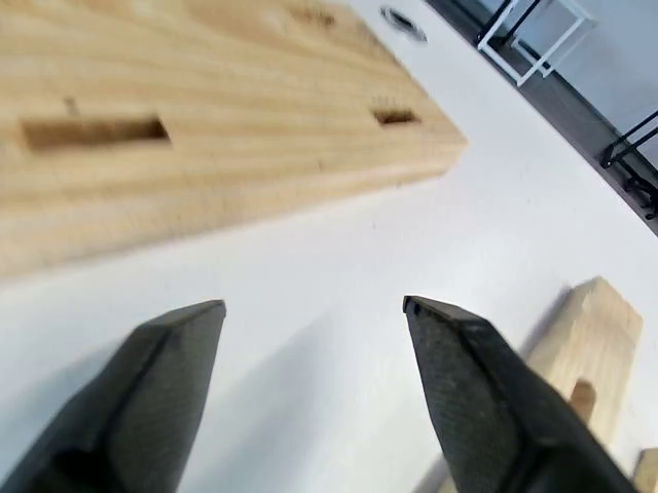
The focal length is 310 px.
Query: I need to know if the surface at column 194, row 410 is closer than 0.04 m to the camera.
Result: nope
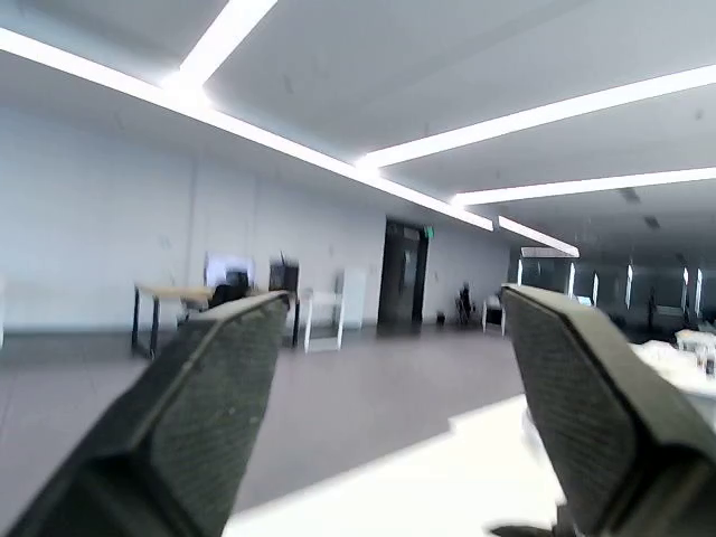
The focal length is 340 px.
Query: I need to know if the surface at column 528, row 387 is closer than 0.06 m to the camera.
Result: nope
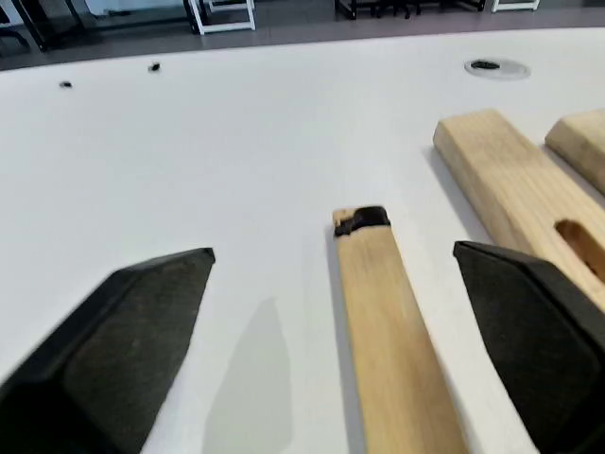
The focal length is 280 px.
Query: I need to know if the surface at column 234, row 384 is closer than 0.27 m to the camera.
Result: yep
